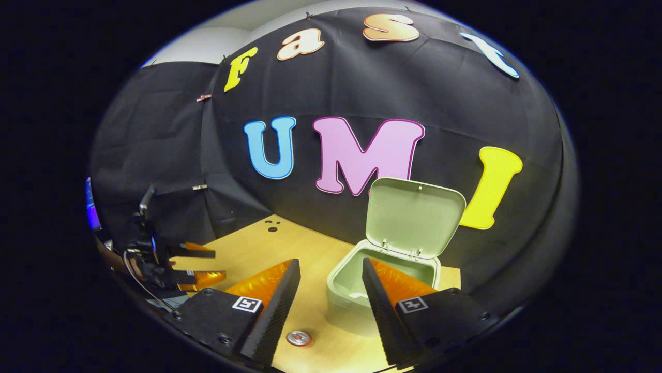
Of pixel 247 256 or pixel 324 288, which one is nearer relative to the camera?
pixel 324 288

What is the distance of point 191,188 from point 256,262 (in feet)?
2.30

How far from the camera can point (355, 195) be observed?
1.896ft

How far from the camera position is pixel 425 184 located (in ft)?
0.84

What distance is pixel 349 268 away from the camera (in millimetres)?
367

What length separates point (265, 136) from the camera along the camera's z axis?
65.7cm

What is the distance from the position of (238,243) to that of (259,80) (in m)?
0.89

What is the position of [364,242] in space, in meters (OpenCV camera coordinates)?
(0.080, 0.137, 0.380)

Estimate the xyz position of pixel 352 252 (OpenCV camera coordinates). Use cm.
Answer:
(4.5, 14.8, 34.0)

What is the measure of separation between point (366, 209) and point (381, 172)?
172 mm

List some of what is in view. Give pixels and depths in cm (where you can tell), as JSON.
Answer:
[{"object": "can", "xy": [300, 338]}, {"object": "raised lid", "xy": [414, 217], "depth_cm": 29.7}, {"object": "bin", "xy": [341, 303], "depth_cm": 23.6}]

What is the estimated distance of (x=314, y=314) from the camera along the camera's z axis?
37.8 centimetres

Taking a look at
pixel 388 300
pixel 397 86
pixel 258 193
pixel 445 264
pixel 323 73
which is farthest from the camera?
pixel 258 193

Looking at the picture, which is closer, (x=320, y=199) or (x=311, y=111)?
(x=311, y=111)

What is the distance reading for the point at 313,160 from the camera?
1.992 ft

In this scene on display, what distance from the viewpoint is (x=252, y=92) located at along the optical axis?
1.888ft

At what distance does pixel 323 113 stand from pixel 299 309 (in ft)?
2.38

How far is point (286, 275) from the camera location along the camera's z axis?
11.1cm
